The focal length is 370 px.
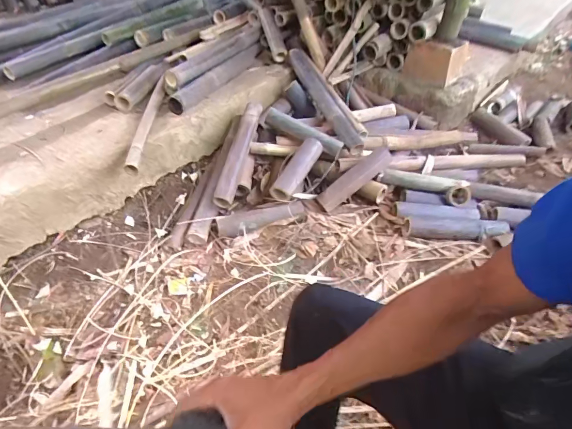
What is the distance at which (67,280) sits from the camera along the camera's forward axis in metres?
1.13

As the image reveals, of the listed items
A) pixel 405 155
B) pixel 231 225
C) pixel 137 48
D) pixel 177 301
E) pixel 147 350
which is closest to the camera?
pixel 147 350

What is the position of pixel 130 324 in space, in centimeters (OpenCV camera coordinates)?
(-44.9, 31.6, 105.5)

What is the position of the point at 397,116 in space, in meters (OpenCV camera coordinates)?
(0.543, -0.475, 1.775)

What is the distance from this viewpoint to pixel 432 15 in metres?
1.76

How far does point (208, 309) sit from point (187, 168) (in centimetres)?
65.7

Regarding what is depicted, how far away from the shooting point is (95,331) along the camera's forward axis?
40.68 inches

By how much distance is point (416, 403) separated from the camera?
448 mm

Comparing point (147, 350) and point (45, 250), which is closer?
point (147, 350)

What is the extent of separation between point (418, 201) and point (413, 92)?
2.501ft

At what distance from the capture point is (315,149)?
1.43 m

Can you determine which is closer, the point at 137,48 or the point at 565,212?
the point at 565,212

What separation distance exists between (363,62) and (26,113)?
1.49 meters

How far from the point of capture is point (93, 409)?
0.86m

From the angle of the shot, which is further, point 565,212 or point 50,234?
point 50,234

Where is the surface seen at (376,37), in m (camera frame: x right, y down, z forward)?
(0.430, -0.842, 1.738)

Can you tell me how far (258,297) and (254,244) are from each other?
8.88 inches

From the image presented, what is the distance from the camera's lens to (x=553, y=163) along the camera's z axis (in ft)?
5.51

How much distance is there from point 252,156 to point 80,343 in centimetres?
87.7

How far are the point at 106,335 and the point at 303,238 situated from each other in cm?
68.0

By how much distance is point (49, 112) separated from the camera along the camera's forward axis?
1417 mm

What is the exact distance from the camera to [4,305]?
3.445 feet

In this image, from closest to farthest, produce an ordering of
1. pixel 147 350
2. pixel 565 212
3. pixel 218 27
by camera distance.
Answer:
pixel 565 212, pixel 147 350, pixel 218 27
